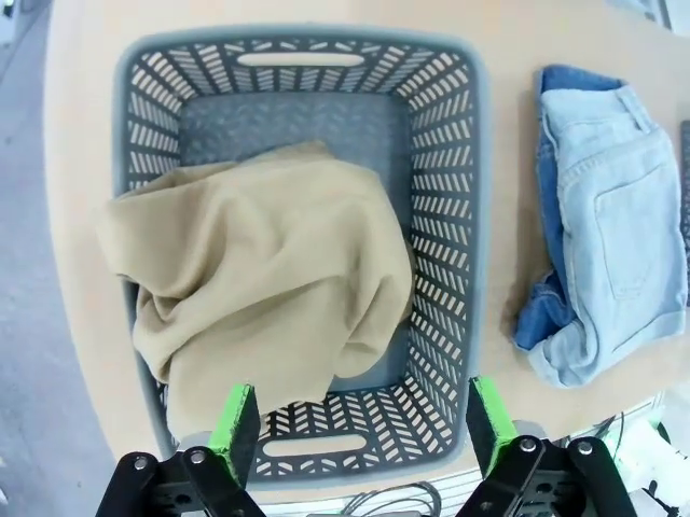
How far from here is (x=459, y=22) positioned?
0.322 m

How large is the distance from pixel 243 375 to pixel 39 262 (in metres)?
1.362

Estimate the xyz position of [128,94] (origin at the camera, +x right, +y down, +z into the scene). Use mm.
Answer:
(-128, -98, 193)

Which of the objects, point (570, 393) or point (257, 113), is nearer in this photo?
point (257, 113)

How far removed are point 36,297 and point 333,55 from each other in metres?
1.451

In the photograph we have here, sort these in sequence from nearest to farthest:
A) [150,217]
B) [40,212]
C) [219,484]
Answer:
[219,484]
[150,217]
[40,212]

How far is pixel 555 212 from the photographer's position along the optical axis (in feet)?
1.105

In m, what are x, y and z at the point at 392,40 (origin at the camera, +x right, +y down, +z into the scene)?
(0.029, -0.130, 0.205)

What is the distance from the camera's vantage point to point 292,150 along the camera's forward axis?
0.297m

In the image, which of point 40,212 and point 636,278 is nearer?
point 636,278

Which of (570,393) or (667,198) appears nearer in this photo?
(667,198)

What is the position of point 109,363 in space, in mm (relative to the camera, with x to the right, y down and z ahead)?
(-239, 105, 338)

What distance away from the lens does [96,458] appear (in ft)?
4.230

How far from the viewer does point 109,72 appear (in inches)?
11.14

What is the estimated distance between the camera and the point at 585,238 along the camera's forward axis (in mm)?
295

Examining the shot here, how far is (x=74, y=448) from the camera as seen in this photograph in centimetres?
125.9

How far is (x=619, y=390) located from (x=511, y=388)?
0.224 m

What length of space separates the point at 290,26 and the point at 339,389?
31.8 cm

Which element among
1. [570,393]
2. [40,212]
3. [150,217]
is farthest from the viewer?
[40,212]

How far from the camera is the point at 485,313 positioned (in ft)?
1.274

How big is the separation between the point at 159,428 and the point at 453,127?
28.8cm

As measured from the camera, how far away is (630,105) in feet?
1.044

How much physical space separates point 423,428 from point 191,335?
0.212 m
